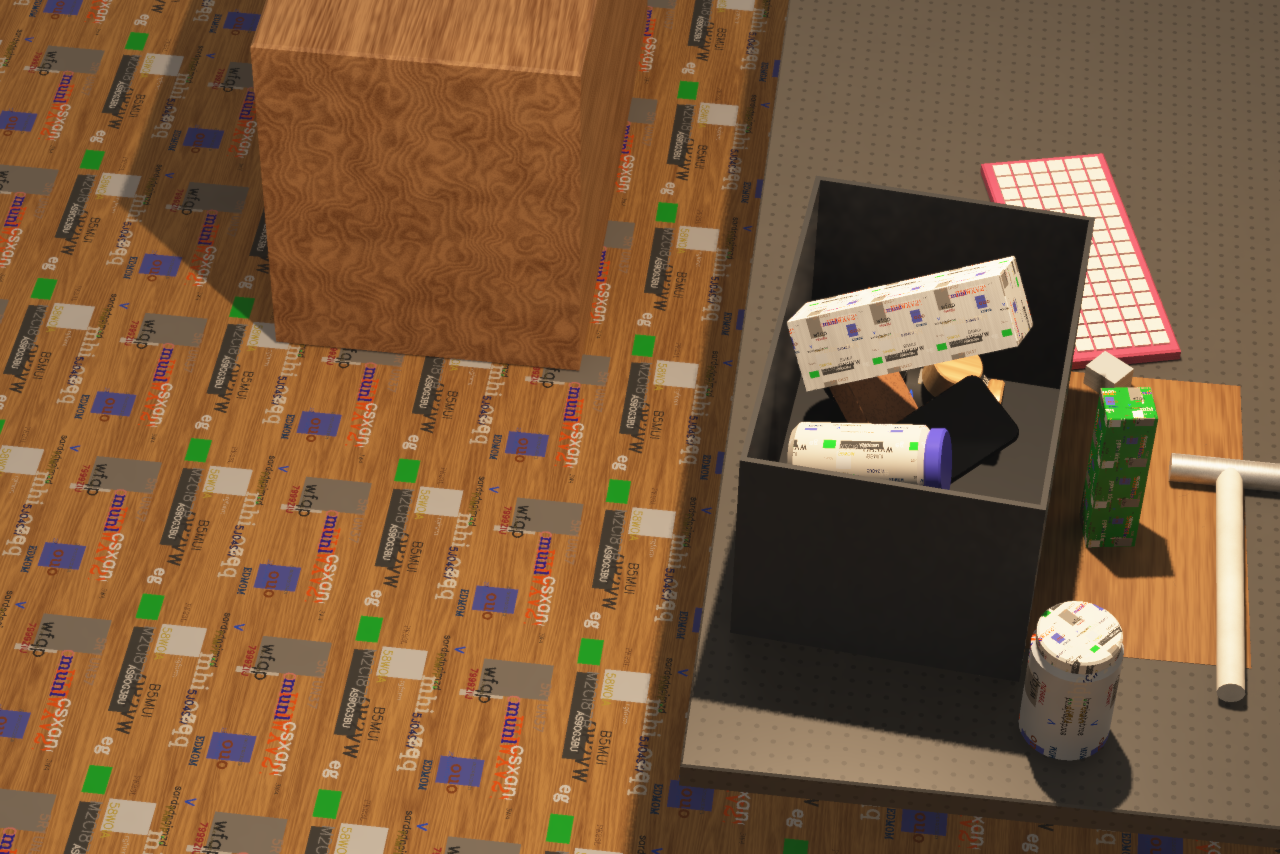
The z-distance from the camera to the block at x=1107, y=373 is three hundred six centimetres.
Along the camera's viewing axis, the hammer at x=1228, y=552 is two hundred eighty-nine centimetres out.
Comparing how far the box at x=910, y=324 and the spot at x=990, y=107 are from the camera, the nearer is the box at x=910, y=324.
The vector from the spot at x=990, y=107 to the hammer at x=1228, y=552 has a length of sixty-eight centimetres.
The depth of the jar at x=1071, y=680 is two hundred sixty-seven centimetres.
